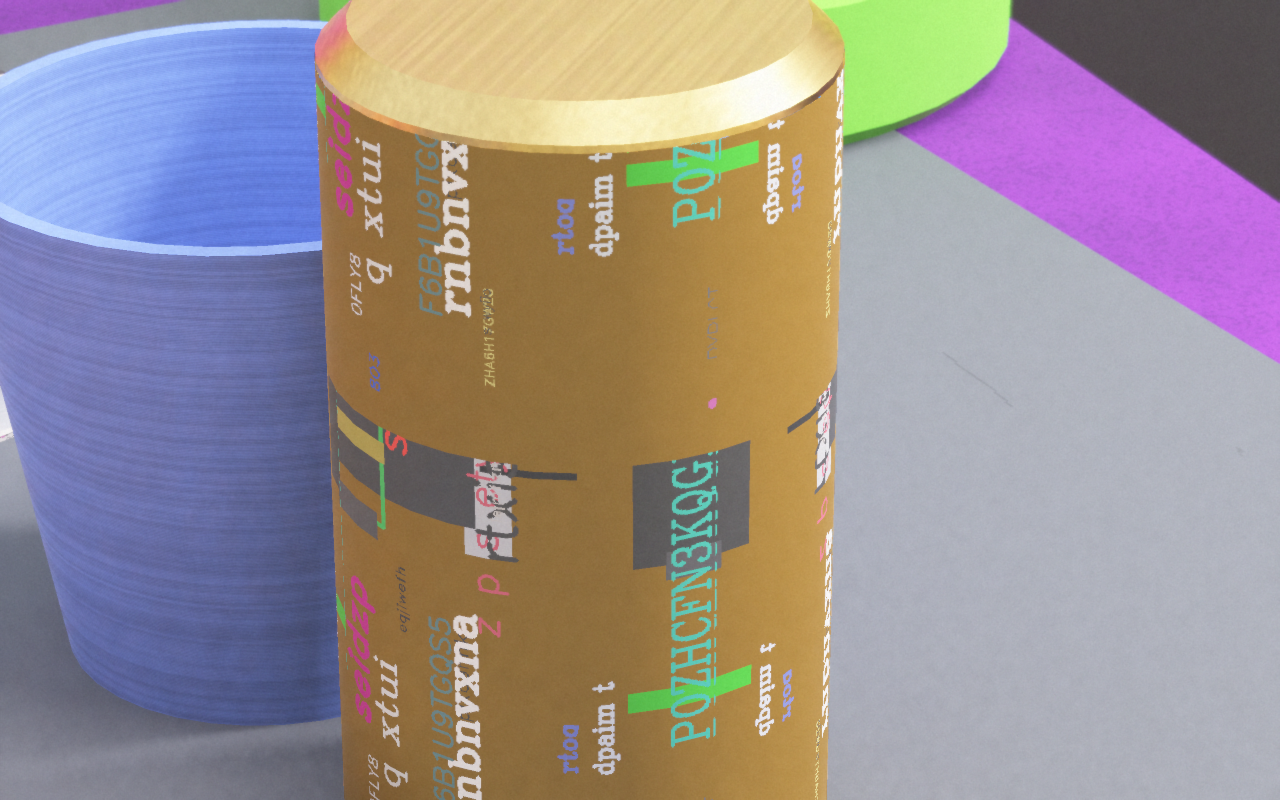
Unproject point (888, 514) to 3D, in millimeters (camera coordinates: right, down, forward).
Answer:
(40, 18, 622)

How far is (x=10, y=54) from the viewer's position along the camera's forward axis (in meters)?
0.805

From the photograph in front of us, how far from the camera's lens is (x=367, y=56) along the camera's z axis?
468mm

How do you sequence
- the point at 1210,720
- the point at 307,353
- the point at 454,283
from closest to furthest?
1. the point at 454,283
2. the point at 307,353
3. the point at 1210,720

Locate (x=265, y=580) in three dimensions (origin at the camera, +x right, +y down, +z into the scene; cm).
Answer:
(-5.3, 2.6, 54.8)

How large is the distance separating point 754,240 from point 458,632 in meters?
0.064

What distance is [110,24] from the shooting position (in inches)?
32.32

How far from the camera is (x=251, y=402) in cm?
53.0

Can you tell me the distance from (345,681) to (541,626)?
41 millimetres

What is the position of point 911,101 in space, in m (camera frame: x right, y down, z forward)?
(0.053, -0.059, 0.762)

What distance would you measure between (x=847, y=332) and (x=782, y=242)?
21.4cm

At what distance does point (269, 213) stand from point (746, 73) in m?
0.155

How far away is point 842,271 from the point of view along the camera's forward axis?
70.7cm

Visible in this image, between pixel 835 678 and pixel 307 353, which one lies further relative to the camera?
pixel 835 678

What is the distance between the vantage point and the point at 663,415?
470 millimetres

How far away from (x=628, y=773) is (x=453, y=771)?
0.023m

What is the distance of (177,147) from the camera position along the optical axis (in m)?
0.595

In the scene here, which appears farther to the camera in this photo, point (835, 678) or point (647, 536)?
point (835, 678)

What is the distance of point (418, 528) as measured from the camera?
483mm

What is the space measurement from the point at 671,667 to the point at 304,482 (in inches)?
3.01

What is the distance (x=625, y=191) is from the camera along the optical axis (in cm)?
45.6

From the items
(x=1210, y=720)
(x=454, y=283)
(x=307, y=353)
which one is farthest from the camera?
(x=1210, y=720)
